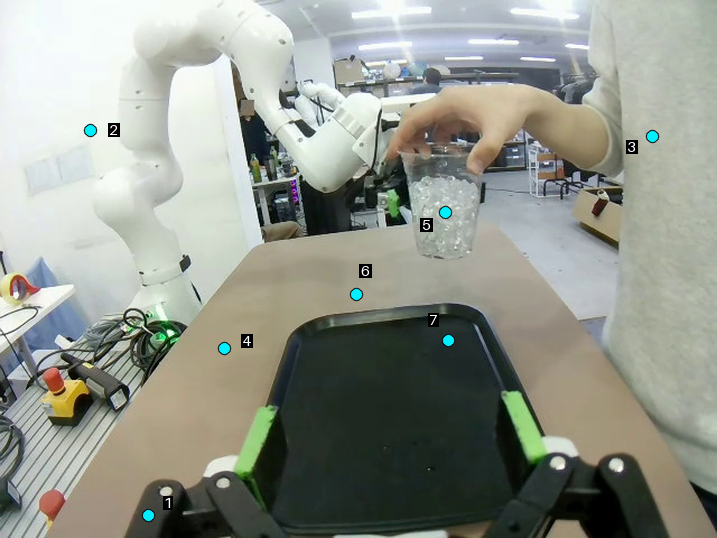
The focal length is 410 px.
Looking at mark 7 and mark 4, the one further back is mark 4.
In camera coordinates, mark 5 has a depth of 41.9 cm.
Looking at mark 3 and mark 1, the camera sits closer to mark 1.
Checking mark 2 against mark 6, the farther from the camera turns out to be mark 2.
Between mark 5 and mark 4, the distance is 35.2 cm.
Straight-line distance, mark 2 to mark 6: 198.6 cm.
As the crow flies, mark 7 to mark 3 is 31.8 cm.
